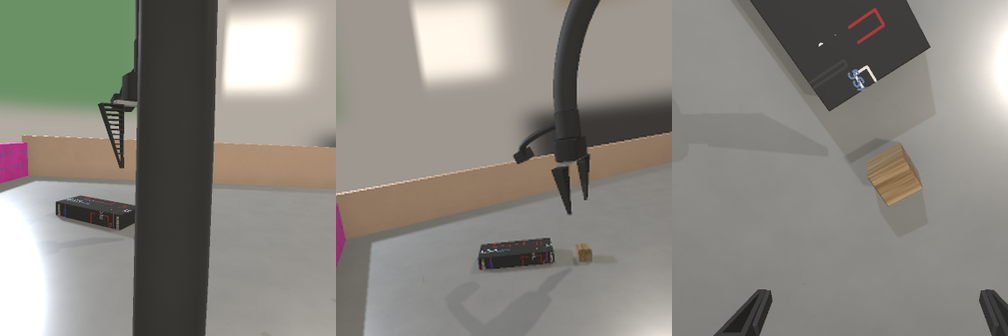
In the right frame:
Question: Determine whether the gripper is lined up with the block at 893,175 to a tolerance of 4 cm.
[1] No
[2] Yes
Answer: 2

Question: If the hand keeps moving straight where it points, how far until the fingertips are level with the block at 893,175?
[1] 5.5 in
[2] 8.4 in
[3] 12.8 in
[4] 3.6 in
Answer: 4

